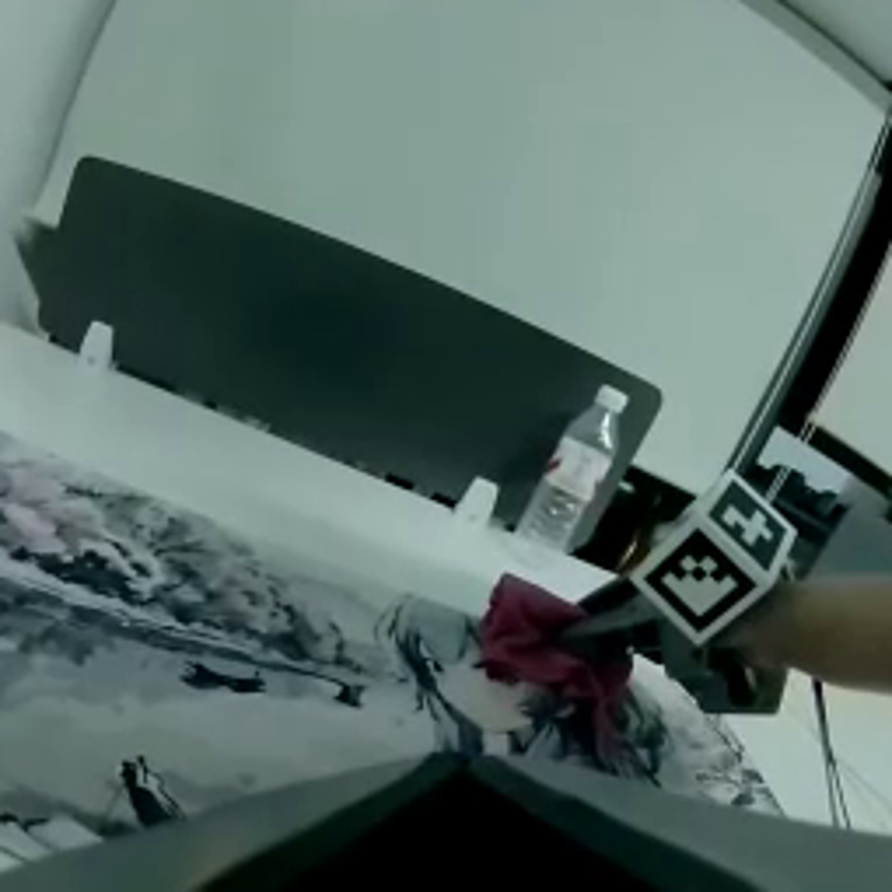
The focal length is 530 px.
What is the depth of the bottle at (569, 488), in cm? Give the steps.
Physical span ~ 19.5 cm
Edges: (544, 543), (616, 391)
Span in the image = sqrt((616 - 544)**2 + (543 - 391)**2) = 168 px
Distance from the camera = focal length * physical span / span in the image = 530 * 19.5 / 168 = 61.5 cm
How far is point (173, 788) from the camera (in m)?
0.20
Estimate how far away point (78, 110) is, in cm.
63.0
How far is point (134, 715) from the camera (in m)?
0.23
